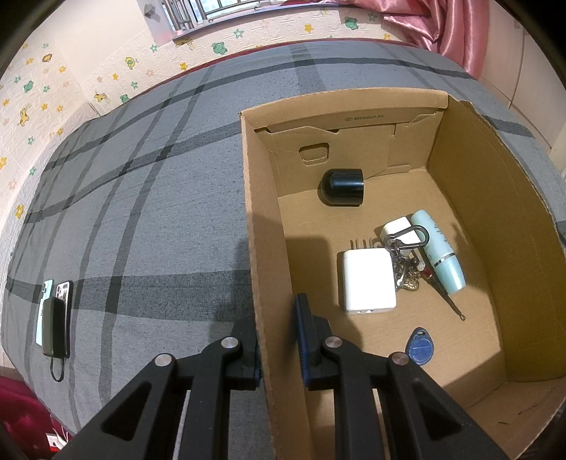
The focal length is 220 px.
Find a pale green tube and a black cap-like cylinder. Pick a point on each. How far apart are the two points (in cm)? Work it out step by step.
Pale green tube: at (439, 251), depth ≈ 15.6 cm
Black cap-like cylinder: at (342, 187), depth ≈ 19.8 cm
Offset across the image ≈ 10.2 cm
Depth offset = 19.8 − 15.6 = 4.2 cm
Straight-line distance = √(offset across the image² + depth offset²) = √(10.2² + 4.2²) = 11.0 cm
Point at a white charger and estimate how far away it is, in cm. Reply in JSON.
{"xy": [368, 280], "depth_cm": 15.9}
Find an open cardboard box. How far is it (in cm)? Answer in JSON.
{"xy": [262, 226], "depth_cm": 11.5}
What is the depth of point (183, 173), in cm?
31.3
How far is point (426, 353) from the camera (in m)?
0.137
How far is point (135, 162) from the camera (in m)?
0.377
